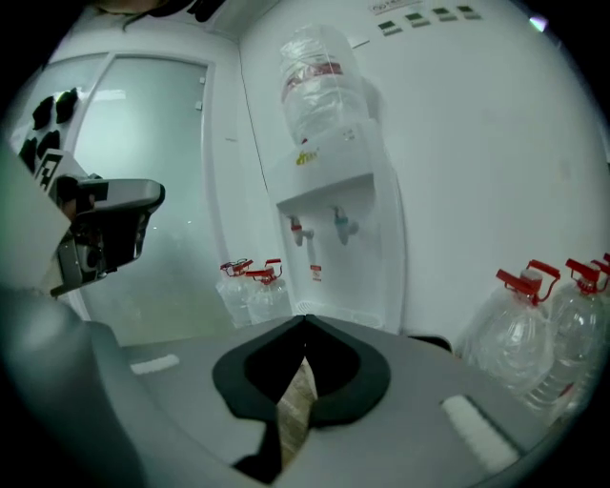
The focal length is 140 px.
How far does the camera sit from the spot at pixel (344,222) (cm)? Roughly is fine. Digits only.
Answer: 25
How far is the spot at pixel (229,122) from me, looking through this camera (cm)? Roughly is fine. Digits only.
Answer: 86
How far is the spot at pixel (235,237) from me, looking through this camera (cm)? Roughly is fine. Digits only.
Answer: 92
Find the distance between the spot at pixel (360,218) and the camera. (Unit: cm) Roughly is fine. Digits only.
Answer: 27
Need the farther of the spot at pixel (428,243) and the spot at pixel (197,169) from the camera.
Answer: spot at pixel (197,169)
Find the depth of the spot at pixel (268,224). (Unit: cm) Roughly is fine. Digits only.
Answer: 87
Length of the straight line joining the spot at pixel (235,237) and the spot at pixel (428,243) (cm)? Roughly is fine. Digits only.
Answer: 102
